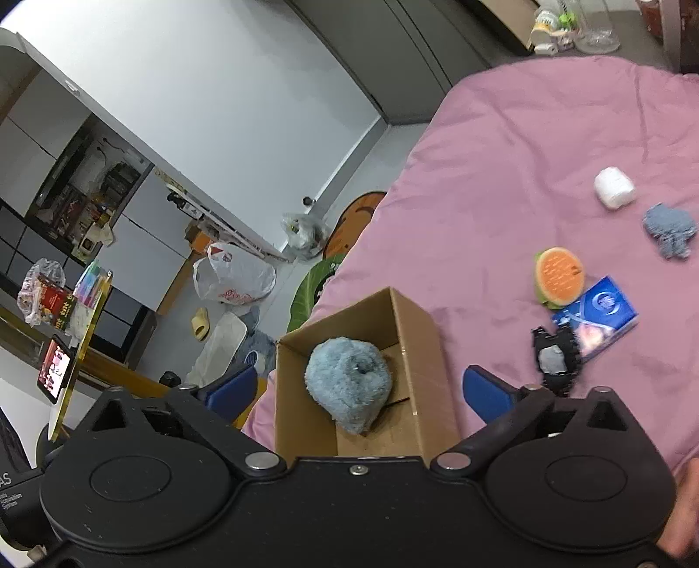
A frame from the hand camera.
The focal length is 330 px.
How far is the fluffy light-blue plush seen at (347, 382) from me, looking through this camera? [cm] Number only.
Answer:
29
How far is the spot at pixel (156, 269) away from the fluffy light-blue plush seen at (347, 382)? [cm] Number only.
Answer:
232
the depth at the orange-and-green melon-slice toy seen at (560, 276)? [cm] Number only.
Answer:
26
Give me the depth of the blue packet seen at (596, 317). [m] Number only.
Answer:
0.22
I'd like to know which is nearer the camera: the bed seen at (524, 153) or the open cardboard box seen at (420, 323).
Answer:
open cardboard box
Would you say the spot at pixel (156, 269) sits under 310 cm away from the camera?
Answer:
yes
